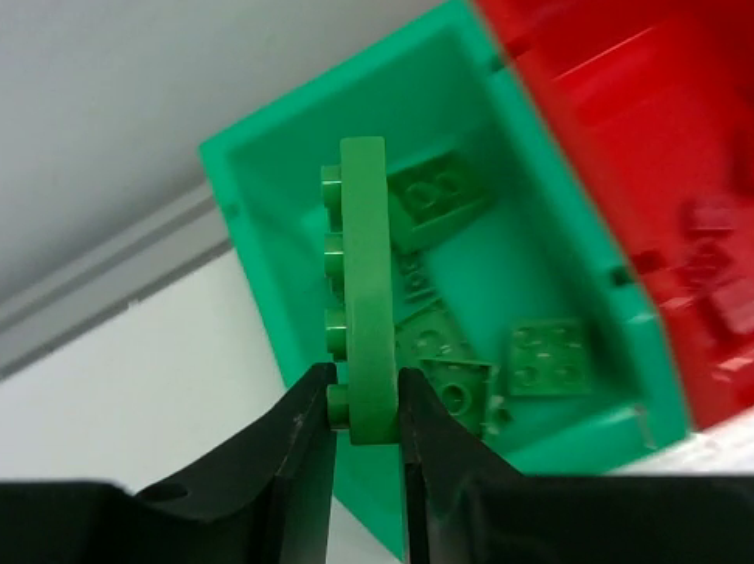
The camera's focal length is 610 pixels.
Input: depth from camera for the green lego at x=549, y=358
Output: The green lego at x=549, y=358 sits about 9.6 in away.
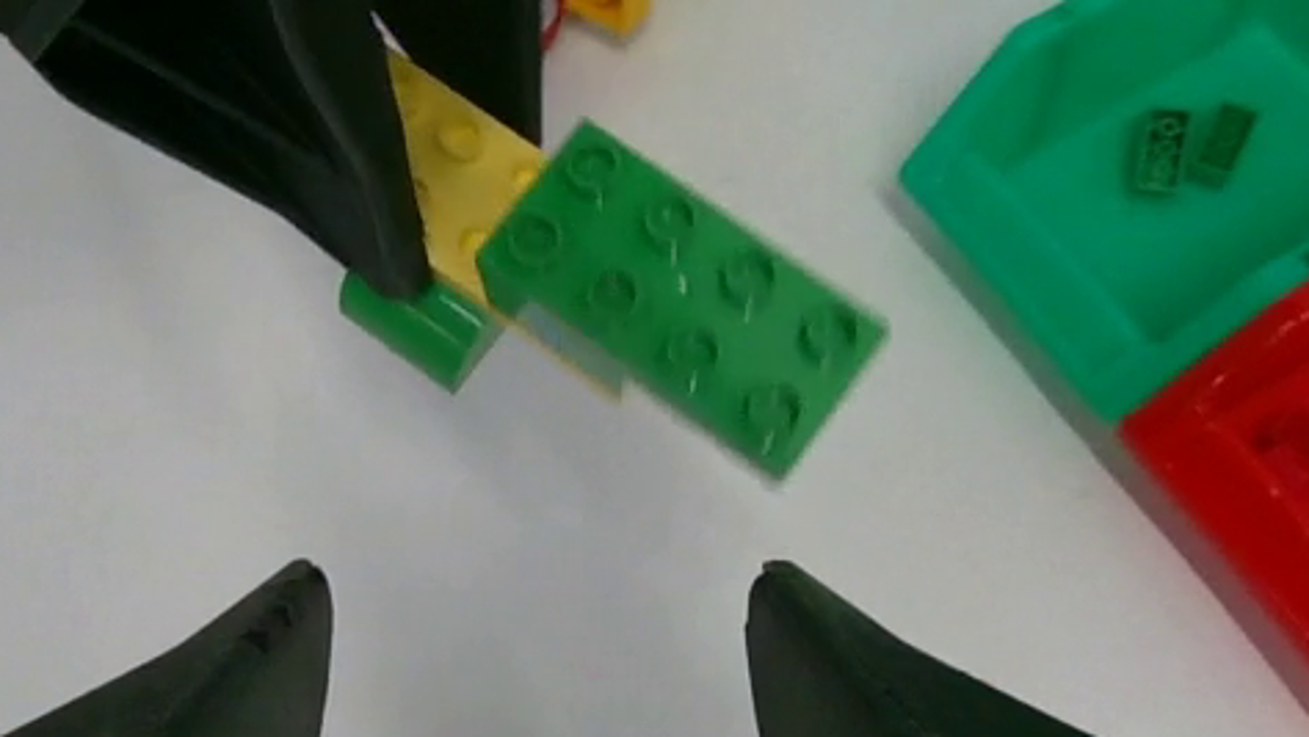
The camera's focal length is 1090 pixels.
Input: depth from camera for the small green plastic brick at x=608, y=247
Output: The small green plastic brick at x=608, y=247 sits about 7.2 in away.
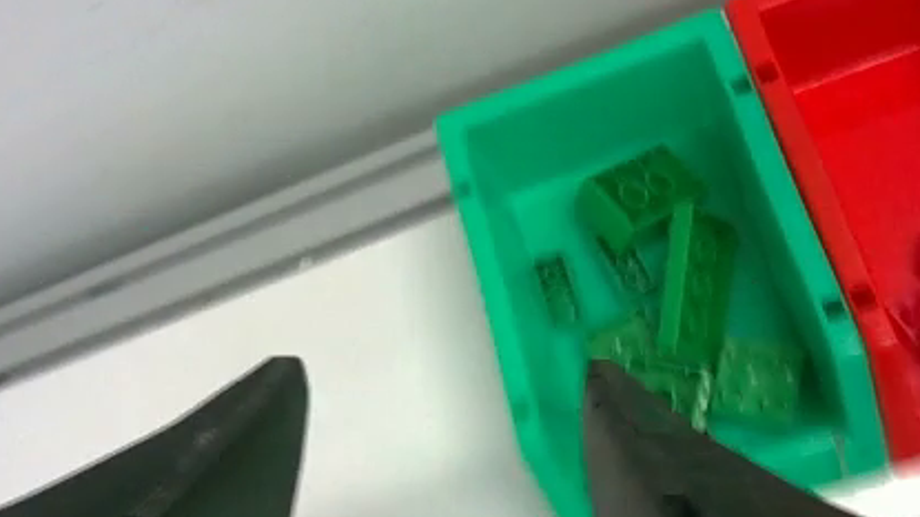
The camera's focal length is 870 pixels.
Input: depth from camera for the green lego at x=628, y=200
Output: The green lego at x=628, y=200 sits about 14.4 in away.
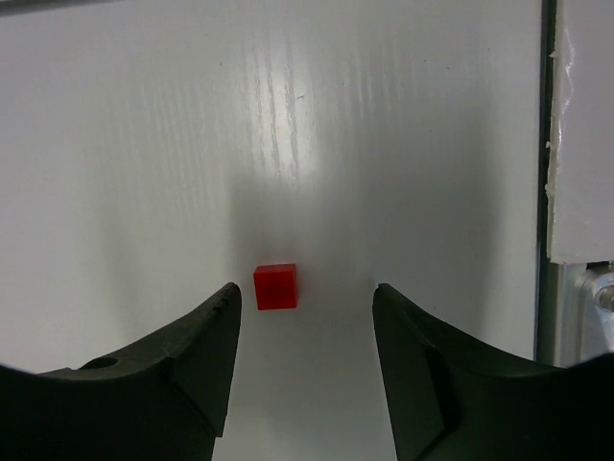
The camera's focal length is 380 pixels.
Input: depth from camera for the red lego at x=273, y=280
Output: The red lego at x=273, y=280 sits about 6.0 in away.
